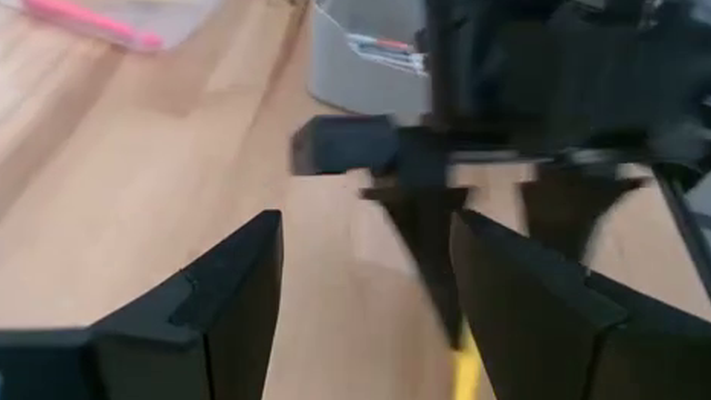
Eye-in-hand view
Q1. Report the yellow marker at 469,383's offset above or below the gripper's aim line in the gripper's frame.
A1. down 14.7 cm

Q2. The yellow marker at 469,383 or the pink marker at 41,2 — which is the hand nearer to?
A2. the yellow marker

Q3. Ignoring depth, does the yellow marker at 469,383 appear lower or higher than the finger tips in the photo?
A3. lower

